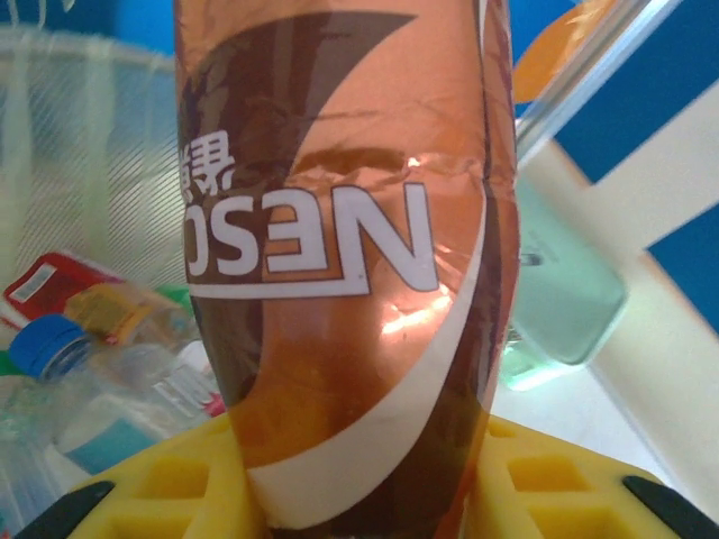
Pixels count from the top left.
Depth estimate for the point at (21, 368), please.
20.8 centimeters.
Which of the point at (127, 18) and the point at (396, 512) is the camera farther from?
The point at (127, 18).
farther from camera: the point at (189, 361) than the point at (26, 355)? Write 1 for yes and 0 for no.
1
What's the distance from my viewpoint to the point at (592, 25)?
53.3 centimeters.
